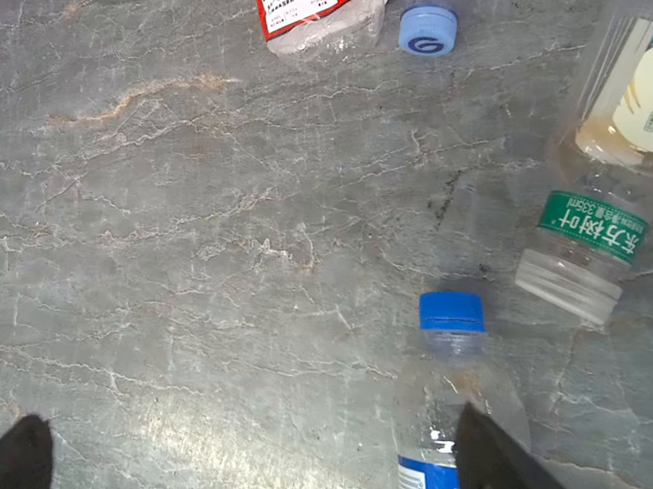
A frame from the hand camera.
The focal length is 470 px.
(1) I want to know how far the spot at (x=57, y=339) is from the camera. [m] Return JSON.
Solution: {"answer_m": 0.331}
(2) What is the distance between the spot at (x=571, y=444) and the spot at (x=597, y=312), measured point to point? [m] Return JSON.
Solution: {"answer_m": 0.068}
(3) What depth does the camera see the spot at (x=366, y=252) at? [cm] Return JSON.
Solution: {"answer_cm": 29.5}
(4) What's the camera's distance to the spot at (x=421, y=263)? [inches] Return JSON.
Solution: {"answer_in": 11.3}
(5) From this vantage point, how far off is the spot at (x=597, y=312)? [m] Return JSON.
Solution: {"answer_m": 0.239}
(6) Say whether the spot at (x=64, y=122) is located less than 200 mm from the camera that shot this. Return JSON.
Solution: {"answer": false}
